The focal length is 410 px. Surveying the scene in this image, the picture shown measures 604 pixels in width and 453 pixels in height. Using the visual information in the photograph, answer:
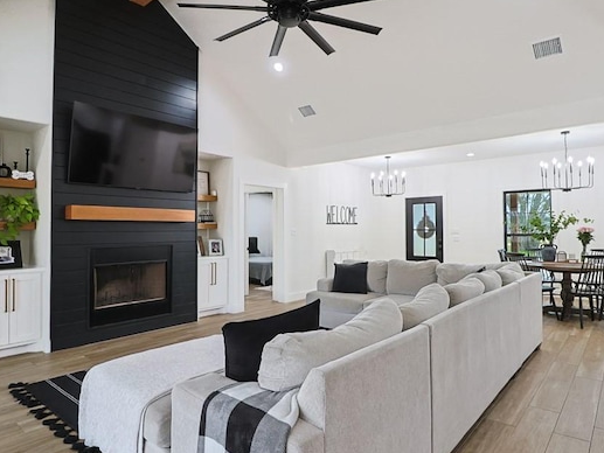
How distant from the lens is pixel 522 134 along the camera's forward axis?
4967 mm

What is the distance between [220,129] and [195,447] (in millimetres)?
5274

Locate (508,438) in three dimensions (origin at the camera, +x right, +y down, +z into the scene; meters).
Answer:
(1.25, 1.28, 2.37)

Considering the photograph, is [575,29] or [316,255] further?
[316,255]

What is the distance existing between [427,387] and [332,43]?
427cm

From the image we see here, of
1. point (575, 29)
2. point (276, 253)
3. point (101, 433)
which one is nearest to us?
point (101, 433)

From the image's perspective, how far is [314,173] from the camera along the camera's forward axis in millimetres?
7886

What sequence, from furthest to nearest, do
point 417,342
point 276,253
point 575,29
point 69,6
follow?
point 276,253
point 69,6
point 575,29
point 417,342

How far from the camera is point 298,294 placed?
7.37 metres

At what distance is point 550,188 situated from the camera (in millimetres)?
6972

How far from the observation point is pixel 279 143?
280 inches

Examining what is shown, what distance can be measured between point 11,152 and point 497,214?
7784 mm

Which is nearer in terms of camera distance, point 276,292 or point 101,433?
point 101,433

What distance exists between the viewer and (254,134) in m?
6.69

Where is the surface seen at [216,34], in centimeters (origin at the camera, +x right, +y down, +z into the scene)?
(-113, -256, 550)

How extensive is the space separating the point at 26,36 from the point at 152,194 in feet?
6.71

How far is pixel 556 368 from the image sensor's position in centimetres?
353

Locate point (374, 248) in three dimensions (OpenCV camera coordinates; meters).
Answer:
(1.73, 0.51, 9.57)

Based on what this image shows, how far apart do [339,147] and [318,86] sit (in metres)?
1.19

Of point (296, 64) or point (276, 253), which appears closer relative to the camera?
point (296, 64)

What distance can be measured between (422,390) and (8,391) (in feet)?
10.9

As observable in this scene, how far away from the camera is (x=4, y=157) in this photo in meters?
4.64

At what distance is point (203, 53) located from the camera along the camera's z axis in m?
5.92
